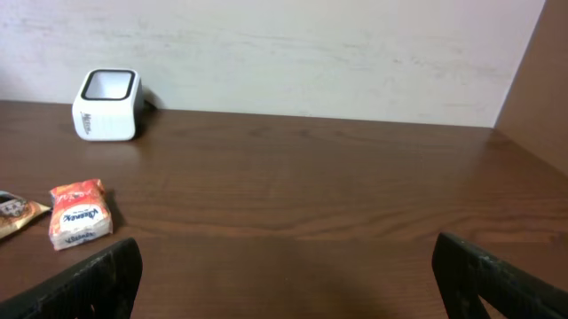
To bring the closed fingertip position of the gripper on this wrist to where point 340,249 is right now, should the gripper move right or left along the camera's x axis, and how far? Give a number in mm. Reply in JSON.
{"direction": "right", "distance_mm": 64}

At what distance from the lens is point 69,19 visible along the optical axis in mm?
507

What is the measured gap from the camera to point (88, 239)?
285mm

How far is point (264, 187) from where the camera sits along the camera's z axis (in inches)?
15.65

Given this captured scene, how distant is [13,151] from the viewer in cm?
42.5

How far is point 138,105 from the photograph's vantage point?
504mm

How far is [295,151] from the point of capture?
1.610 feet

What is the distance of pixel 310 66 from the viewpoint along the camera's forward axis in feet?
1.876

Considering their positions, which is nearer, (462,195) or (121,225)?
(121,225)

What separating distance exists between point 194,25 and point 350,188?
400mm

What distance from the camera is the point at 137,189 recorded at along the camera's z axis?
14.67 inches

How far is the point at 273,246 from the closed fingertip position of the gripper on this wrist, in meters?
0.222

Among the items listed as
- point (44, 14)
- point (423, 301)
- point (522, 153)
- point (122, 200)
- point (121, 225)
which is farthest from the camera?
point (522, 153)

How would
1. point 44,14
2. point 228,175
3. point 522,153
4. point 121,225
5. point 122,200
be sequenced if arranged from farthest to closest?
point 522,153 → point 44,14 → point 228,175 → point 122,200 → point 121,225

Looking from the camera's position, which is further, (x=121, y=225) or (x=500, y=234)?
(x=500, y=234)

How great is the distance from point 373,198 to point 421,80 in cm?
34.1

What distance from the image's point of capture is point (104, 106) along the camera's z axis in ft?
1.460

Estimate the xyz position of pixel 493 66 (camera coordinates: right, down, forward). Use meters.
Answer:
(0.443, -0.193, 0.594)

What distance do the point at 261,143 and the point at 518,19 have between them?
552 millimetres

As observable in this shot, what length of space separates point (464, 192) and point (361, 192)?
0.529 ft

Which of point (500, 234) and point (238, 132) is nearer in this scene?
point (500, 234)

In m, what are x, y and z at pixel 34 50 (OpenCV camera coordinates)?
(-0.458, -0.199, 0.529)

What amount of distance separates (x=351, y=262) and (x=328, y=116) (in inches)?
15.23

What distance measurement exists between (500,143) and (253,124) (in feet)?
1.672

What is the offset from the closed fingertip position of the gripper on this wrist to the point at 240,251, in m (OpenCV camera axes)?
(-0.042, 0.062, 0.205)

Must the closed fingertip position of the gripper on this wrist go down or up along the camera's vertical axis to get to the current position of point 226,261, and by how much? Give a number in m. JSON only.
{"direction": "down", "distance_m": 0.069}

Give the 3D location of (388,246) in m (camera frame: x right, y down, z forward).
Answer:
(0.120, 0.099, 0.321)
